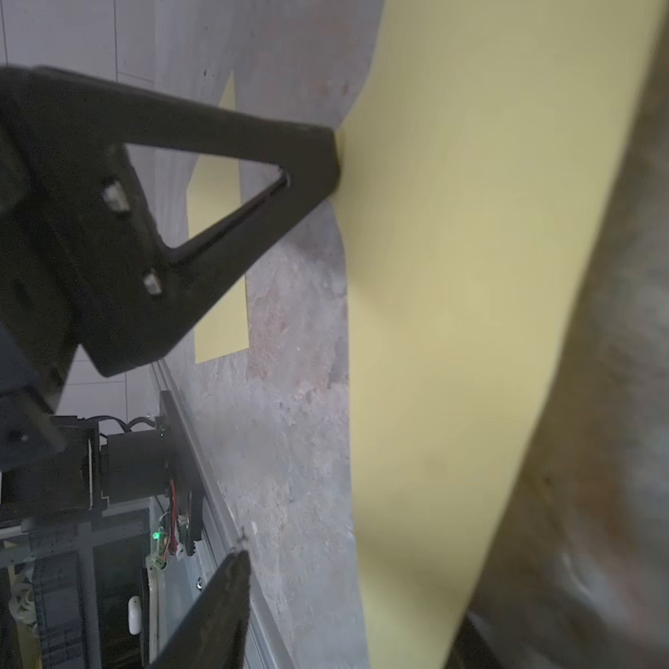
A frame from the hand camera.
Q: How far is it from the fingertips to the paper at <483, 131>? Round it.
A: 10 centimetres
